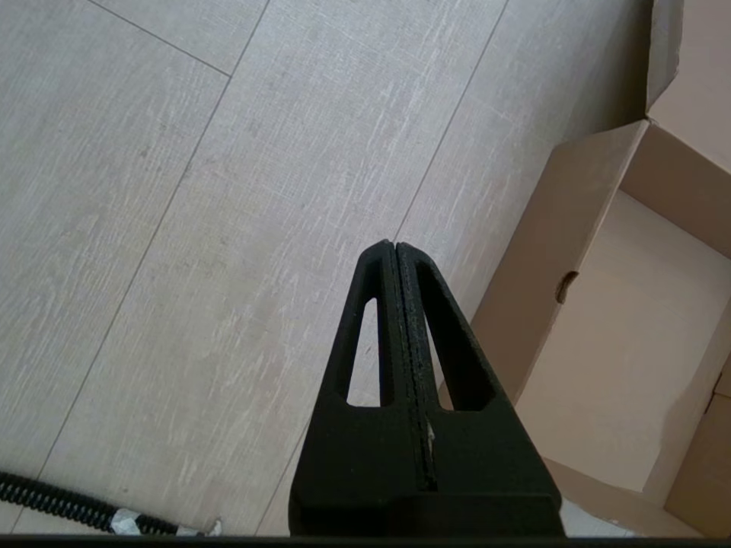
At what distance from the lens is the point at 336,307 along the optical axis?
16.56 inches

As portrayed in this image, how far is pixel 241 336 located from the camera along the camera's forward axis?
40.0 centimetres

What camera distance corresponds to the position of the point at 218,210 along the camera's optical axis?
0.389 metres

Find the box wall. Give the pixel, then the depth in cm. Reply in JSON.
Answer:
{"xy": [550, 228], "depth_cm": 42.6}

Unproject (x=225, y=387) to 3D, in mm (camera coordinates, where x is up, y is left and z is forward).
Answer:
(-93, 115, 398)

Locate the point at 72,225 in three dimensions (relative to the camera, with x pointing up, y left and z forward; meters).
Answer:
(0.036, 0.217, 0.357)

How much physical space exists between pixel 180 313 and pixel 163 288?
2.3cm

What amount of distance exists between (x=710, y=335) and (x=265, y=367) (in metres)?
0.476

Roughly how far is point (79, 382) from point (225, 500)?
0.495ft

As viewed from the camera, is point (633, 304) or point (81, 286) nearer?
point (81, 286)

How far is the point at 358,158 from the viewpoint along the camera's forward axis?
0.421 meters

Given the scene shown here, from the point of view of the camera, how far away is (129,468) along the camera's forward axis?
0.379 m

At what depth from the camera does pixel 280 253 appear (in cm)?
40.6

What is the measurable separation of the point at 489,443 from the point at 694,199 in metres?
0.487

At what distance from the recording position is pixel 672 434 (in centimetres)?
53.4

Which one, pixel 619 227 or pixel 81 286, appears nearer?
pixel 81 286

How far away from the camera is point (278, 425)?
1.355ft
